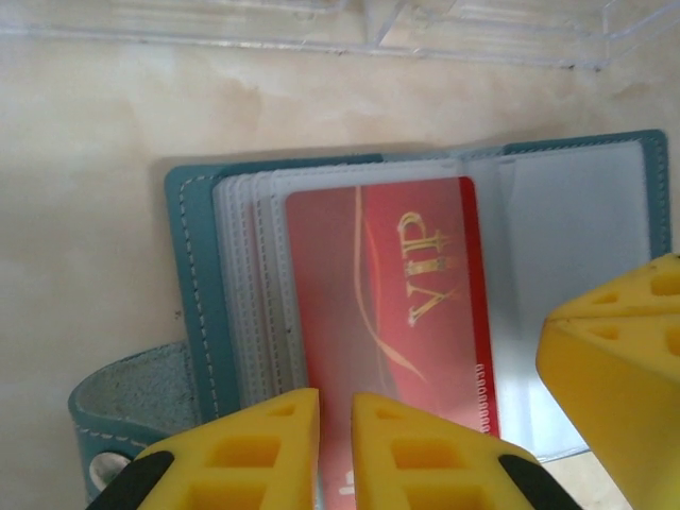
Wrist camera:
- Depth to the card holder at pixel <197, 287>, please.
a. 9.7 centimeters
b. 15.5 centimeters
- a.
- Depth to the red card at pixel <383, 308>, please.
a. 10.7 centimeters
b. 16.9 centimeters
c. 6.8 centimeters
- a.
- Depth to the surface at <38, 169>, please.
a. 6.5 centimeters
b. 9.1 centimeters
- b.
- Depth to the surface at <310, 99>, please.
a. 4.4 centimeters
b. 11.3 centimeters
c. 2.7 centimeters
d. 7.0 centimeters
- b.
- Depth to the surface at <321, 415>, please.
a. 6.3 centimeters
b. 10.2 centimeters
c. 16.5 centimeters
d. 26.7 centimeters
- b.
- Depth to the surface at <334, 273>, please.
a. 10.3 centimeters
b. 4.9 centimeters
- a.
